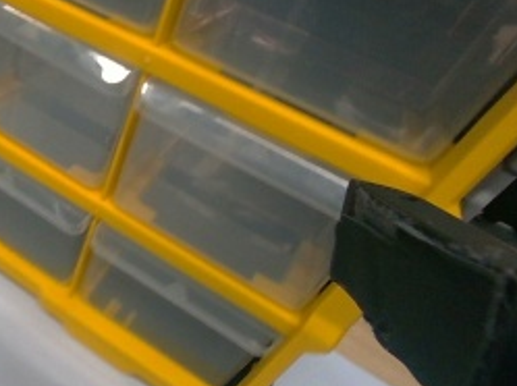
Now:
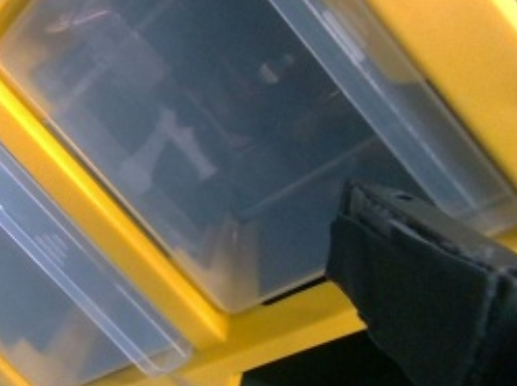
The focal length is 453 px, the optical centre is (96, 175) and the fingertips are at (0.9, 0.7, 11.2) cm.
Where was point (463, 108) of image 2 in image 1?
out of view
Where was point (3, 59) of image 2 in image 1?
[182, 43]
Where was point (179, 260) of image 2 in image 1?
[367, 137]
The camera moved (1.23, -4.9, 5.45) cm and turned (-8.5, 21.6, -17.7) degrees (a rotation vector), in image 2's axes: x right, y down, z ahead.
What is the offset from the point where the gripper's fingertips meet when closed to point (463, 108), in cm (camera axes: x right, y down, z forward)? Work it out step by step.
In image 1: out of view, so can't triangulate
Depth ≈ 8.7 cm
Right of the camera = (x - centre x) · depth / focal length = (463 - 96) · 8.7 / 453 = 7.0 cm
Down from the camera = (y - centre y) · depth / focal length = (108 - 175) · 8.7 / 453 = -1.3 cm
Offset = (right, down, depth) - fingertips = (7.0, -1.3, 8.7) - (0.9, 0.7, 11.2) = (6.1, -2.0, -2.5) cm
Would the fingertips close on that exact spot? no
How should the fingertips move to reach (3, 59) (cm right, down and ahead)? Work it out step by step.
In image 1: (182, 43)
Lens distortion: small
With the camera's turn undone = (182, 43) rotated by (8.5, -21.6, 17.7) degrees = (60, -23)
Disparity in y = -23 - 59 = -82 px
Pixels from centre = -23 - 175 = -198 px
Depth = (focal length · move down - pixels from centre · move ahead) / disparity = (453 · (-4.9) - (-198) · 5.45) / (-82) = (-2219.7 - (-1079.1)) / (-82) = -1140.6 / (-82) = 13.9 cm
Right of the camera = (x - centre x) · depth / focal length = (3 - 96) · 13.9 / 453 = -2.9 cm
Down from the camera = (y - centre y) · depth / focal length = (59 - 175) · 13.9 / 453 = -3.6 cm
Offset = (right, down, depth) - fingertips = (-2.9, -3.6, 13.9) - (0.9, 0.7, 11.2) = (-3.8, -4.3, 2.7) cm
Would the fingertips close on that exact spot? no
